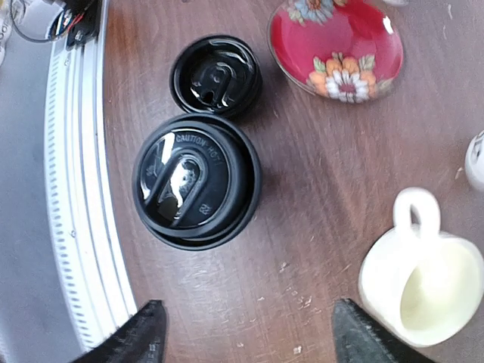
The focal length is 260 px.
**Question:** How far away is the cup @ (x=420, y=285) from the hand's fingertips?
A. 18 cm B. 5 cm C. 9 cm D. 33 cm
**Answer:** A.

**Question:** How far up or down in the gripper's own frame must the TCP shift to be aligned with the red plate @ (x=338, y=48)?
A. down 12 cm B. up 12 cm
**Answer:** B.

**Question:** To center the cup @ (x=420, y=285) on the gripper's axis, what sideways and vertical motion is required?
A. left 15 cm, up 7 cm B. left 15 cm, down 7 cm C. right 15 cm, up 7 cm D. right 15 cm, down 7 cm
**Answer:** D.

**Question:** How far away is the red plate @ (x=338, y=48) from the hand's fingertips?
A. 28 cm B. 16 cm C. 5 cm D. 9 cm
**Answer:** A.

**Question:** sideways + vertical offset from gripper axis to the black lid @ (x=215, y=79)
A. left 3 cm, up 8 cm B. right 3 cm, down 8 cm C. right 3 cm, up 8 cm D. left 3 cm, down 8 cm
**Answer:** A.

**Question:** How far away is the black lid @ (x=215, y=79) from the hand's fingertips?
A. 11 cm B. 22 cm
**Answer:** B.

